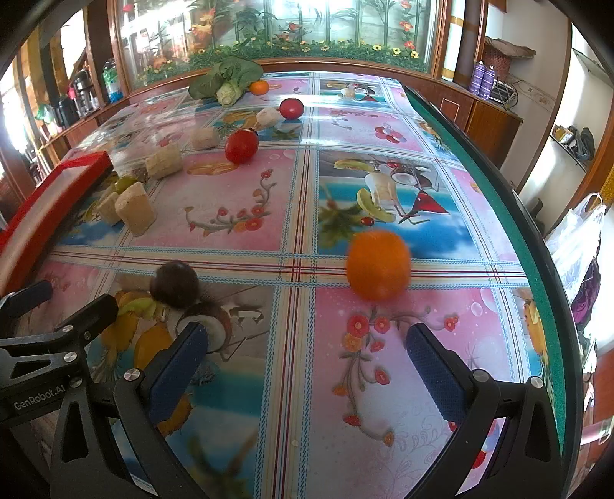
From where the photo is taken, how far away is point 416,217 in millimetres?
161

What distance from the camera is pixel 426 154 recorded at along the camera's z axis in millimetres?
223

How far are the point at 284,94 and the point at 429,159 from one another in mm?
281

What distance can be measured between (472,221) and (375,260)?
12.5 cm

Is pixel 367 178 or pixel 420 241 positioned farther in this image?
pixel 367 178

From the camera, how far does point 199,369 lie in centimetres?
9.9

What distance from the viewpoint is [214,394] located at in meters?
0.092

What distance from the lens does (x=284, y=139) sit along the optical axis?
230mm

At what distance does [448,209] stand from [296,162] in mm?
140

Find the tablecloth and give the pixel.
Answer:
(292,384)

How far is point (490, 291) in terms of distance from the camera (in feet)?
0.400

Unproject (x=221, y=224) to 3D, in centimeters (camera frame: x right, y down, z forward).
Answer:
(-5.8, -2.2, 15.6)

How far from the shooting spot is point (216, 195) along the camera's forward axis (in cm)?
17.5

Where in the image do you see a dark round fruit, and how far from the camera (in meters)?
(175, 284), 0.109 meters

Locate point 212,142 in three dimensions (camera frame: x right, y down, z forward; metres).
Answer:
(-0.096, -0.119, 0.213)

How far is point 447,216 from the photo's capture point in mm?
163

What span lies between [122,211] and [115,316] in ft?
0.248

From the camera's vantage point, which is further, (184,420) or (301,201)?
(301,201)

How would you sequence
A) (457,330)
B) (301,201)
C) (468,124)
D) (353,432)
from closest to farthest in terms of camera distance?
(353,432)
(457,330)
(301,201)
(468,124)

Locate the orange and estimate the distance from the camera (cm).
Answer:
(378, 265), 10.7 cm
